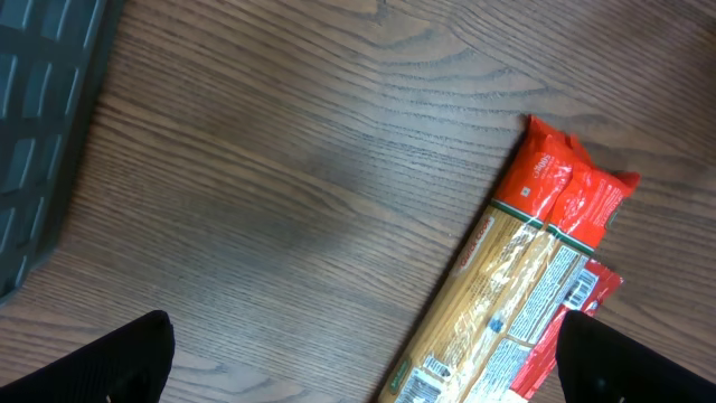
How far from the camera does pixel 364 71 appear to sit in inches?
9.79

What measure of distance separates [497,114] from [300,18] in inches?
6.03

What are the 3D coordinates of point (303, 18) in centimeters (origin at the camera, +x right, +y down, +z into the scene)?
(-3.7, -12.1, 23.8)

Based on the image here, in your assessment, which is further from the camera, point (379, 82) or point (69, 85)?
point (379, 82)

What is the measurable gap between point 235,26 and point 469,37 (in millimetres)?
158

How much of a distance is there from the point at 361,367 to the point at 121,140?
24.3 cm

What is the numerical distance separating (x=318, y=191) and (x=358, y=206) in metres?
0.03

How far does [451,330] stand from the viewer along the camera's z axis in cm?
26.3

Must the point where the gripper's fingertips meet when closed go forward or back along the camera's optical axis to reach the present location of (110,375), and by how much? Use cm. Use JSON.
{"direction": "back", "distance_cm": 2.4}

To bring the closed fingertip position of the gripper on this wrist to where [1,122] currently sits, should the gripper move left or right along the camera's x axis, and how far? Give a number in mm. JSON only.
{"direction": "left", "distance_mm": 153}

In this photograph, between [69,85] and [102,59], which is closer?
[69,85]

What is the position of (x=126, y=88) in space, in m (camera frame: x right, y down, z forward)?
(-0.152, -0.074, 0.235)

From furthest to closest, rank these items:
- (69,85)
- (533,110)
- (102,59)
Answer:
(533,110) → (102,59) → (69,85)

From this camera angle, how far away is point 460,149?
0.27 meters

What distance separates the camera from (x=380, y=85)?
0.25 meters

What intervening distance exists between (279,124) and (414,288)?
0.16 meters

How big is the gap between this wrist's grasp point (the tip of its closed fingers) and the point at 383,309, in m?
0.20

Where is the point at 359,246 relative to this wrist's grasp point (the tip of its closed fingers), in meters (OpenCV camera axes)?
(0.001, -0.001, 0.177)

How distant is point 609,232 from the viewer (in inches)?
11.55

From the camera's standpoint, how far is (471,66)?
0.26 metres

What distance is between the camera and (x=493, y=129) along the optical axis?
0.27 meters

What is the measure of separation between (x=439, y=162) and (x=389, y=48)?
0.09 metres

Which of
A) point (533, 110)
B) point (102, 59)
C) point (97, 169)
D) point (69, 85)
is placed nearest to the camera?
point (69, 85)

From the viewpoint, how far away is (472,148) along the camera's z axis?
26.7 centimetres

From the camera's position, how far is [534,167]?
9.73 inches

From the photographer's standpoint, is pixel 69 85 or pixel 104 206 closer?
pixel 69 85

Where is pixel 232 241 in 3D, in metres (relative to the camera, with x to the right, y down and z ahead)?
(-0.092, 0.028, 0.262)
